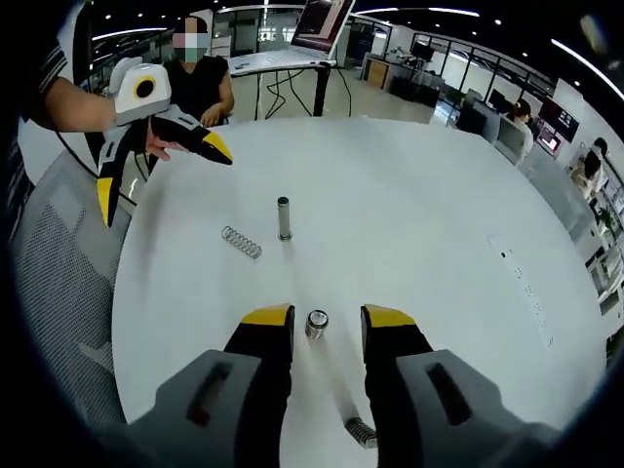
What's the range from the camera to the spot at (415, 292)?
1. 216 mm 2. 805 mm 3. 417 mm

1. 216 mm

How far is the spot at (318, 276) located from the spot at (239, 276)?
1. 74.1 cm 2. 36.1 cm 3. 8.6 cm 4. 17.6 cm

3. 8.6 cm

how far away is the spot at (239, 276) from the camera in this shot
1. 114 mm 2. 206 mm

2. 206 mm

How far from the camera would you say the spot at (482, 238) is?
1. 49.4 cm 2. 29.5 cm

2. 29.5 cm

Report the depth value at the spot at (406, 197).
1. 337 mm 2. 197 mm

1. 337 mm

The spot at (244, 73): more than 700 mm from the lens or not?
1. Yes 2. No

2. No

